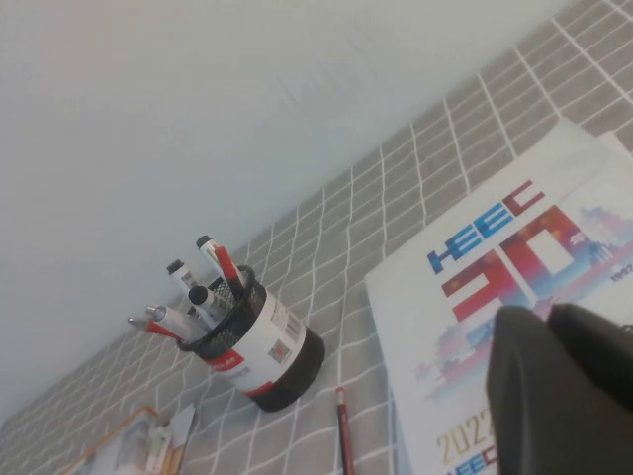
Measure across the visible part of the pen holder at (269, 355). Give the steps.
Physical size ≈ 7.8 cm
Opposite edges: (227, 378), (282, 304)
Size in the image = √((282 - 227)² + (378 - 304)²) = 92 px
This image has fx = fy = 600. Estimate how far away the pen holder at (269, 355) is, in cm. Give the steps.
Distance = focal length · physical size / size in the image = 600 · 7.8 / 92 = 50.9 cm
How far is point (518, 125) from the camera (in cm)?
57.1
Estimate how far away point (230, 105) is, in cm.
78.1
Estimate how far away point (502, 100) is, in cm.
62.9
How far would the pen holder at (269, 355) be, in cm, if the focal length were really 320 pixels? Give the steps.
Distance = focal length · physical size / size in the image = 320 · 7.8 / 92 = 27.1 cm
